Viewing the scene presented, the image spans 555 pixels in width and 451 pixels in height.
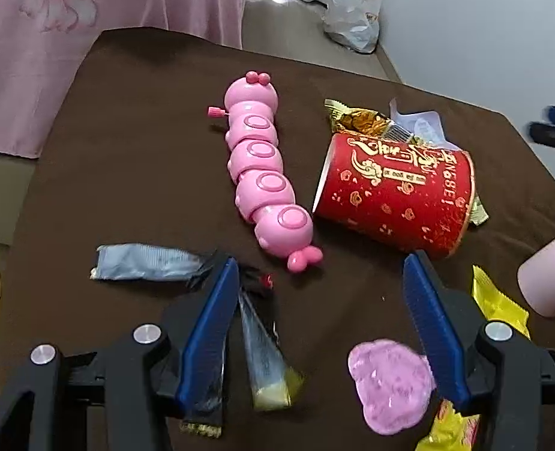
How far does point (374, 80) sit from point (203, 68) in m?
0.190

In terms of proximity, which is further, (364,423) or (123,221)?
(123,221)

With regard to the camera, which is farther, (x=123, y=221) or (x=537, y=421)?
(x=123, y=221)

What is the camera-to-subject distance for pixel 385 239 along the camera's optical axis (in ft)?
0.676

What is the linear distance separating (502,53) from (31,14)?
41.42 inches

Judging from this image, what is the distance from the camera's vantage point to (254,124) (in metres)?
0.225

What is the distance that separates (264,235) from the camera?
19.0cm

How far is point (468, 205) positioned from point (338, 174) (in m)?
0.076

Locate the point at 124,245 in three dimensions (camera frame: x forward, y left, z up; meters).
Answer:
(0.168, 0.074, -0.011)

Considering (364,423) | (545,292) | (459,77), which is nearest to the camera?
(364,423)

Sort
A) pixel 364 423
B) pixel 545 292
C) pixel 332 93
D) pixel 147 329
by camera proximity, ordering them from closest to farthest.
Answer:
pixel 147 329 → pixel 364 423 → pixel 545 292 → pixel 332 93

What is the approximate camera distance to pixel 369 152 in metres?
0.195

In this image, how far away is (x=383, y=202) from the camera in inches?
7.54

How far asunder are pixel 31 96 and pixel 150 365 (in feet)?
1.408

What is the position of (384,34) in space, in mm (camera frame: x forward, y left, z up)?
(1551, -505, 913)

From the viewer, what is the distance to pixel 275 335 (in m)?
0.173

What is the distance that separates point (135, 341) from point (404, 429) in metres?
0.143

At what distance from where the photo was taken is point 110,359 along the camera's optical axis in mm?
71

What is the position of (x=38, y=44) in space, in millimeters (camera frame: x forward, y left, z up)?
(305, 270, 182)

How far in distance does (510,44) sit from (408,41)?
64.0cm

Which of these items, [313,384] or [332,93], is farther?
[332,93]

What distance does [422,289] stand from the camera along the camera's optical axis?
9.6cm

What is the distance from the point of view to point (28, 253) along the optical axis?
0.157 meters
